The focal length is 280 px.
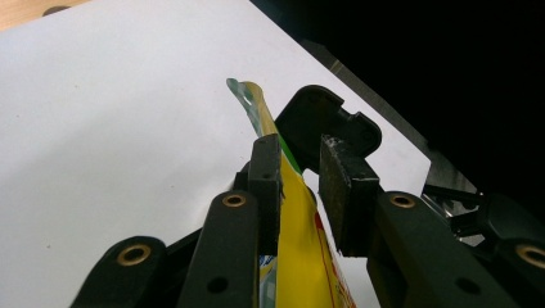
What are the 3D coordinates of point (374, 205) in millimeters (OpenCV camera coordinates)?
(29, 15, 77)

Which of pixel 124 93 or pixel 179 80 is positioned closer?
pixel 124 93

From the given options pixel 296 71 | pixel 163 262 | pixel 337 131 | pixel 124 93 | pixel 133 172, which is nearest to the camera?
pixel 163 262

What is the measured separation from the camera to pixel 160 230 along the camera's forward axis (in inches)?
10.24

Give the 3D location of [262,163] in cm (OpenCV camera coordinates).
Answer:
(-0.3, 0.3, 8.7)

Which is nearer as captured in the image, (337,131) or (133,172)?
(337,131)

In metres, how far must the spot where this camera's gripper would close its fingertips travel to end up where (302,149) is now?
0.105

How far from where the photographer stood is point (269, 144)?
0.330 feet

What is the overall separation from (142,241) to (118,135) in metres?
0.256

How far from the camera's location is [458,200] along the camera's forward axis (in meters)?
1.274

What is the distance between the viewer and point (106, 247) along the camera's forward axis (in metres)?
0.237

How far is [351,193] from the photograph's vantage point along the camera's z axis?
79mm

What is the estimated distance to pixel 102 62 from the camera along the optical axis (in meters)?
0.307

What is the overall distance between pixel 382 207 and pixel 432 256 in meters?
0.018

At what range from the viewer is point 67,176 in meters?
0.248

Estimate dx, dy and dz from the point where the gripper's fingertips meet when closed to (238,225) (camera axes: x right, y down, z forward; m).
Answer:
(-0.018, 0.010, -0.049)

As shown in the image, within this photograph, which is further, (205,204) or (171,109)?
(171,109)

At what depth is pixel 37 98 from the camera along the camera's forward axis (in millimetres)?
266

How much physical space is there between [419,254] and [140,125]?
0.297 metres

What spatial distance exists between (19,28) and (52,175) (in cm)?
17.0

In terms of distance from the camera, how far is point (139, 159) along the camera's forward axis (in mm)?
279

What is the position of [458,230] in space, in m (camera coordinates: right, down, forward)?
(0.890, 0.367, 1.312)

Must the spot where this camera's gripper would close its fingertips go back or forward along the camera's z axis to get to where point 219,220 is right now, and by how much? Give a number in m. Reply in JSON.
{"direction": "back", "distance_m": 0.047}

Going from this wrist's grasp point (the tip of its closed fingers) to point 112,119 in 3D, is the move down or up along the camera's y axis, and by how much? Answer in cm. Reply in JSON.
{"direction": "up", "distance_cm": 4.1}

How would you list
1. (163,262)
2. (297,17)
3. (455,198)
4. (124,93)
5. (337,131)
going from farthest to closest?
(455,198)
(297,17)
(124,93)
(337,131)
(163,262)

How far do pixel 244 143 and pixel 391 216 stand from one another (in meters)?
0.279
